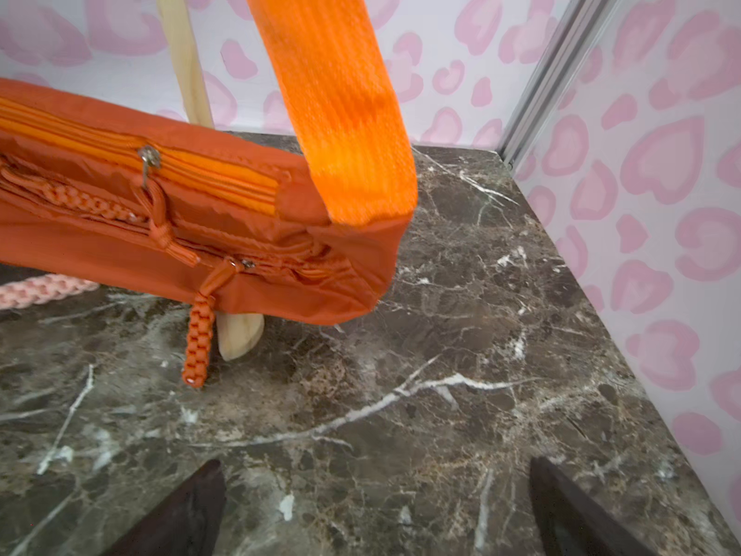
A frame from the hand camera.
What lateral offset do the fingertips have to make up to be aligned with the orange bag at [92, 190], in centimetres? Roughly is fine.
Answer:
Left by 17 centimetres.
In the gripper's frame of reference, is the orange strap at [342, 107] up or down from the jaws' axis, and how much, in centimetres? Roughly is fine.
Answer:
Up by 9 centimetres.
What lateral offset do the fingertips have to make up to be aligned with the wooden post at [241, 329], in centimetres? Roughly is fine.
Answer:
Left by 10 centimetres.
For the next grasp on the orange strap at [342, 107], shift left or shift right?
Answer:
Left.
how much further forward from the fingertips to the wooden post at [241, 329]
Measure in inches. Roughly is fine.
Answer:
4 inches.
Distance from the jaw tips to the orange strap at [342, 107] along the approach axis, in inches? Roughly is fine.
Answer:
2 inches.
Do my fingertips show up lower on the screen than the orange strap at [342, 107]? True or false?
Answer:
True.
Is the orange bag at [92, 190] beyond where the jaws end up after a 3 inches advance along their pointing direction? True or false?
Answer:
True.
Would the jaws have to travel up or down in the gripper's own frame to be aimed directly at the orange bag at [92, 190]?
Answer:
Up.
